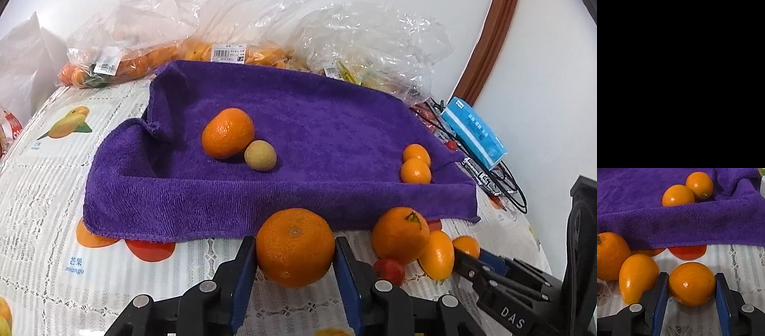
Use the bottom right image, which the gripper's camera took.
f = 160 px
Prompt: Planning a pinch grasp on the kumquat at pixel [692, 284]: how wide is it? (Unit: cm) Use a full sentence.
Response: To fit around the kumquat at pixel [692, 284], the fingers should spread 3.2cm.

